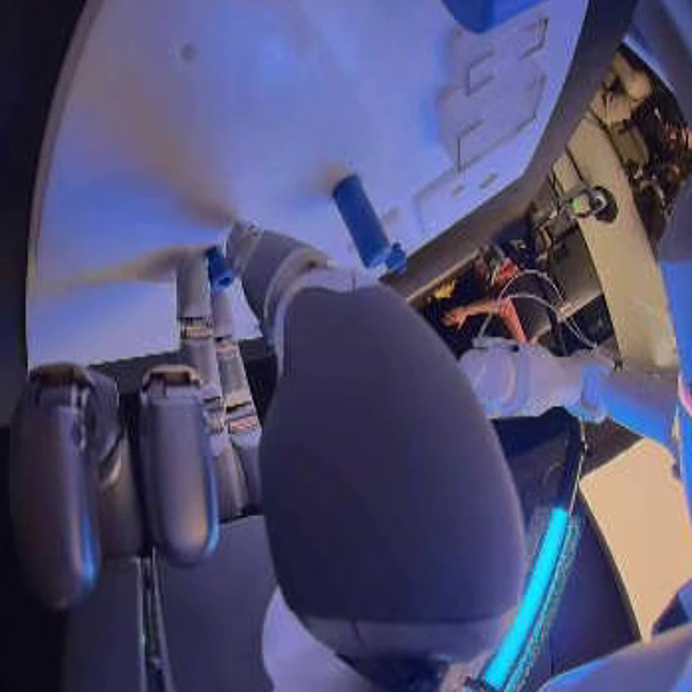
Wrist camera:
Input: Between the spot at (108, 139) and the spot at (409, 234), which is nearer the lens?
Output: spot at (108, 139)
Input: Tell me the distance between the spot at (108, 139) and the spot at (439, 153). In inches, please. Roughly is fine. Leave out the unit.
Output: 8
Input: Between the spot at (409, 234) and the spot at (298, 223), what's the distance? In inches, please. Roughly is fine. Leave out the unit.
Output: 6
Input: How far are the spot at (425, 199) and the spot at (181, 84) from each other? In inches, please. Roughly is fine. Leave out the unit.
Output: 8
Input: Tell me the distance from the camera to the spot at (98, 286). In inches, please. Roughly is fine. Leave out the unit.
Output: 4
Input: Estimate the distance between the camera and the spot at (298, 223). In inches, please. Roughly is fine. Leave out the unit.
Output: 6
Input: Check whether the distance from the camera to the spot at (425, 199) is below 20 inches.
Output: Yes
